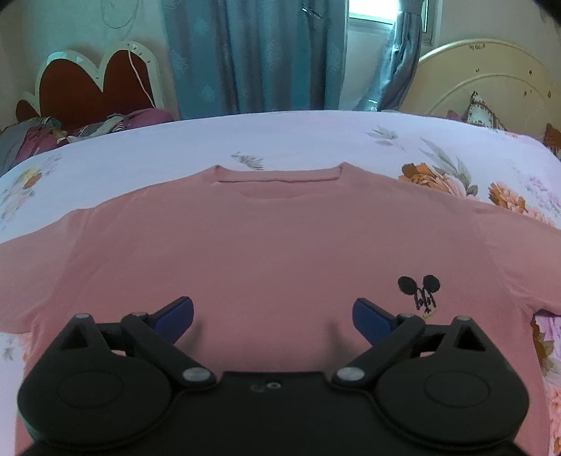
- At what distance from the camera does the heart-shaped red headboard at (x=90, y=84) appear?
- Approximately 105.6cm.
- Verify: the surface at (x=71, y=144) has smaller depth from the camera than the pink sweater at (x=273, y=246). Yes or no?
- no
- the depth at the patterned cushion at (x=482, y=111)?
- Close to 95.7cm.
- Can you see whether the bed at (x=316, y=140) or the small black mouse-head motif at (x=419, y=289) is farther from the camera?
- That would be the bed.
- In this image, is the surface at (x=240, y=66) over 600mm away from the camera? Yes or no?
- yes
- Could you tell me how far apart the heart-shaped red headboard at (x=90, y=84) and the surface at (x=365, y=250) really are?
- Around 171.0cm, point to point.
